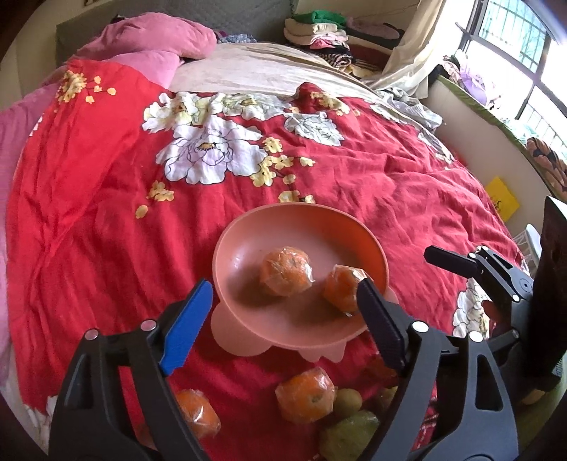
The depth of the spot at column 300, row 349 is 0.137 meters.
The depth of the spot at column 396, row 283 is 0.193 meters.
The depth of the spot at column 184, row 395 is 0.103 meters.
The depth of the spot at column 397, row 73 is 1.097 meters.
